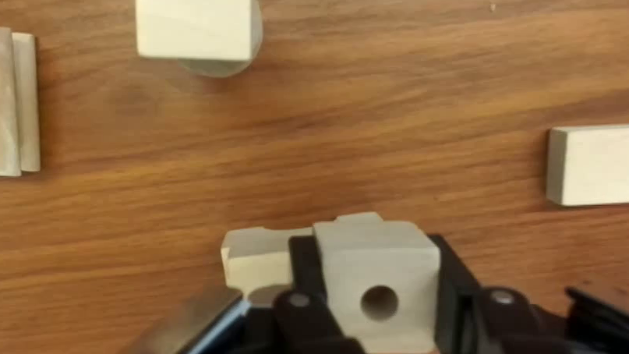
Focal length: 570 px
est. distance the square block @ x=374, y=259 to the spot at pixel x=591, y=225 (meters) ... 0.126
Euclidean distance the spot at pixel x=474, y=42 to the spot at pixel x=81, y=299 (meters) ... 0.187
Distance (the spot at pixel x=540, y=163, the spot at pixel x=306, y=207) (meters) ... 0.093
